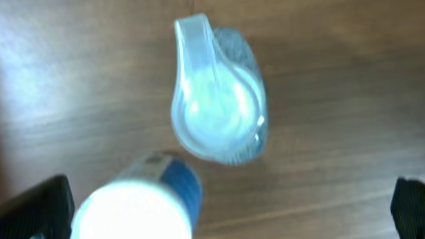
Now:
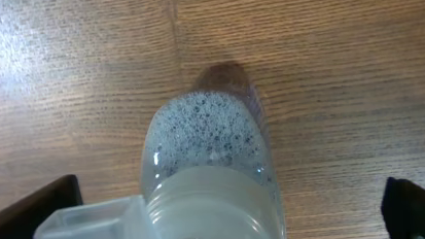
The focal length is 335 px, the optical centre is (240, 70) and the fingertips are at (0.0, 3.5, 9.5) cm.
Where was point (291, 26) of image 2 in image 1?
[273, 10]
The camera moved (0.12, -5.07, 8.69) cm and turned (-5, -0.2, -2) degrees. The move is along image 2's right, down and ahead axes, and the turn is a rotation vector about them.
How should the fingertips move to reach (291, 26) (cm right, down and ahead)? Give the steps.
In image 1: (273, 10)
Lens distortion: small
Without the rotation = (273, 10) rotated by (5, 0.2, 2) degrees = (277, -20)
Shift in y = -20 - 26 = -46 px
Pixels from centre = -20 - 70 = -90 px
Depth = (focal length * move down - pixels from centre * move ahead) / shift = (335 * (-5.07) - (-90) * 8.69) / (-46) = (-1698.45 - (-782.1)) / (-46) = -916.35 / (-46) = 19.9 cm
Right of the camera = (x - centre x) * depth / focal length = (291 - 240) * 19.9 / 335 = 3.0 cm
Down from the camera = (y - centre y) * depth / focal length = (26 - 70) * 19.9 / 335 = -2.6 cm
Offset = (right, down, depth) - fingertips = (3.0, -2.6, 19.9) - (0.0, 3.5, 9.5) = (3.0, -6.1, 10.4) cm
Is that point where the fingertips would close? no
